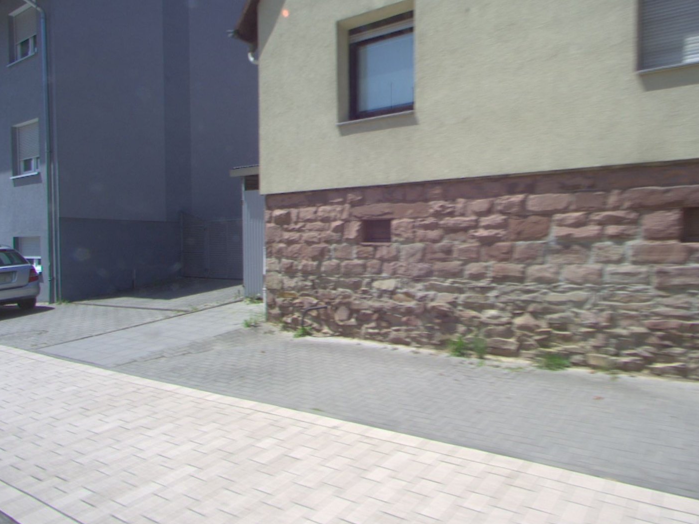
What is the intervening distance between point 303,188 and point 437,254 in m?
2.37

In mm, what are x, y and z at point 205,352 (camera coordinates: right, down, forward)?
(-1876, 1140, 6699)

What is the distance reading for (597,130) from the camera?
15.7ft

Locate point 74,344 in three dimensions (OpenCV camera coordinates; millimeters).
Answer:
(-3816, 1114, 7308)

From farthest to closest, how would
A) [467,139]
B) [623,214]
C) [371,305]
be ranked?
[371,305] → [467,139] → [623,214]

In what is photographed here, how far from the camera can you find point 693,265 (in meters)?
4.35

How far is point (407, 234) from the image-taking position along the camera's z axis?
6.28 metres

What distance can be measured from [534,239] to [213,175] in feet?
39.6

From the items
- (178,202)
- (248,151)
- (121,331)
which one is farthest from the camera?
(248,151)

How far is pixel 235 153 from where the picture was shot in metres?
16.0

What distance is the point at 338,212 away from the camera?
6963 millimetres

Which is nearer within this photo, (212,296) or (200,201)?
(212,296)

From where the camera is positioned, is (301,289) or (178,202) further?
(178,202)

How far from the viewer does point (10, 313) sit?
1118 cm

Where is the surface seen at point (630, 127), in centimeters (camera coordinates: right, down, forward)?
(277, -128, 460)

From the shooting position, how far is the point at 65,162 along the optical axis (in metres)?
12.3

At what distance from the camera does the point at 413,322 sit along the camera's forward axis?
629 cm

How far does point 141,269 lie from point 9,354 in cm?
689

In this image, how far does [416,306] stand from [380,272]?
0.71m

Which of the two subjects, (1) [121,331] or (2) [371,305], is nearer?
(2) [371,305]

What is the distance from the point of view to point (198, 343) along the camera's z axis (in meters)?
7.00

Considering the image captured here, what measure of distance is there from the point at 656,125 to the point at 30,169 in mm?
14841

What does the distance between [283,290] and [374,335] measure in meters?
1.81
